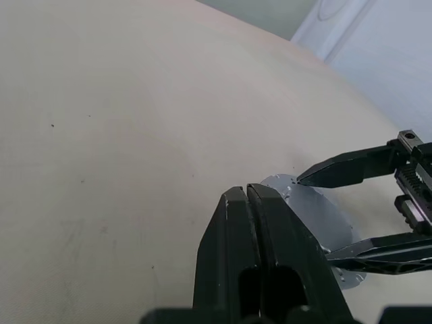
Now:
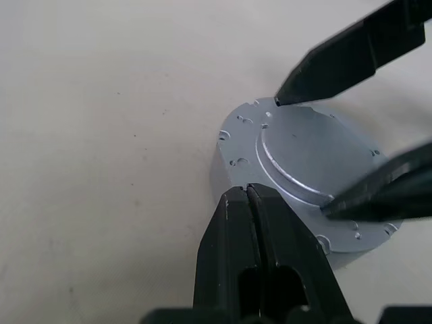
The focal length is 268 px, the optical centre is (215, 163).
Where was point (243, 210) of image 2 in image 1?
on the gripper
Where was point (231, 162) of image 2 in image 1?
hidden
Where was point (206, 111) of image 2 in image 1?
[241, 170]
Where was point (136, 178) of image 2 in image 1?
[195, 204]
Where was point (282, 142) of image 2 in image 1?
[297, 204]
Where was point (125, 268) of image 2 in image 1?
[186, 261]
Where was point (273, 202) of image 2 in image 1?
on the gripper
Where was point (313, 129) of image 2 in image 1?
[317, 201]
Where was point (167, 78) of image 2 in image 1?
[217, 139]
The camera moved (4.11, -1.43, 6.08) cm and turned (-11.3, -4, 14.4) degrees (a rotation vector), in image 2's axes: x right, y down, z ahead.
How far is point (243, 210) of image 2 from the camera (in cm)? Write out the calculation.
Match in image 1: it moves with the camera, so can't triangulate
Depth ≈ 7.5 cm
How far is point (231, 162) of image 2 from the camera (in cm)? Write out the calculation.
Match in image 1: hidden, so can't triangulate
Depth ≈ 11.9 cm
